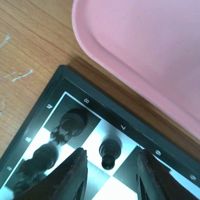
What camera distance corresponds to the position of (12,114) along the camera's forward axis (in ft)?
0.479

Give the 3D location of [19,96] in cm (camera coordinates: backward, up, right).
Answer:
(-14.3, 0.3, -6.8)

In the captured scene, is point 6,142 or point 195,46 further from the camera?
point 6,142

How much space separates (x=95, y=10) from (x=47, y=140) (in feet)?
0.338

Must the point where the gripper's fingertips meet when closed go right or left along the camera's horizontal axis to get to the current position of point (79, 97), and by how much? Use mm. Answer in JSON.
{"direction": "left", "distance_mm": 22}

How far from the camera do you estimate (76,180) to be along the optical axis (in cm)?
7.5

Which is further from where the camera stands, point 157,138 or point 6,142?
point 6,142

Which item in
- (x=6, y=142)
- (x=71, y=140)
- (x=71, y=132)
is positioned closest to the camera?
(x=71, y=132)

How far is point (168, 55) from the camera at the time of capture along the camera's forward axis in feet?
0.382

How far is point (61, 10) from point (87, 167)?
12.1 cm

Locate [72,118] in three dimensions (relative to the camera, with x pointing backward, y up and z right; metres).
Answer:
(-0.114, -0.012, -0.019)

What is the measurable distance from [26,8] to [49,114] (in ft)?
0.277

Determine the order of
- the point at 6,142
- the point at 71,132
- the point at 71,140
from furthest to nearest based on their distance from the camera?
the point at 6,142 > the point at 71,140 > the point at 71,132

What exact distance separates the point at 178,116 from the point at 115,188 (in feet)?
0.238

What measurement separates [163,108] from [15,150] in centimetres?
11.7

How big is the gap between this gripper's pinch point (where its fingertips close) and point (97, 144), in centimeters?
2.7

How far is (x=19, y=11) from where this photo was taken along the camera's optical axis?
0.430 ft

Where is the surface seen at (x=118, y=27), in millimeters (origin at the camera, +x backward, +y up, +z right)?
(-119, 54, 13)

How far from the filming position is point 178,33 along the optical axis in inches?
4.44

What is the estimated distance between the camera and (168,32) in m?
0.114

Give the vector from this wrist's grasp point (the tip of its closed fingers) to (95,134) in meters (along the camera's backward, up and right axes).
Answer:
(-0.024, 0.009, -0.011)

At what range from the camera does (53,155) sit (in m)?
0.124

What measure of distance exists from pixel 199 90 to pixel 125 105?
0.186 feet

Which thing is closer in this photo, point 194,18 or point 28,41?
point 194,18

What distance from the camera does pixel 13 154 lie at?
0.132 metres

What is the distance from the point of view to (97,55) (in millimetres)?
113

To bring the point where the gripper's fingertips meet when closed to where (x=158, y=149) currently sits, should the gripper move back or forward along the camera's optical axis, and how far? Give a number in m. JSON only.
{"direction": "forward", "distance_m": 0.019}
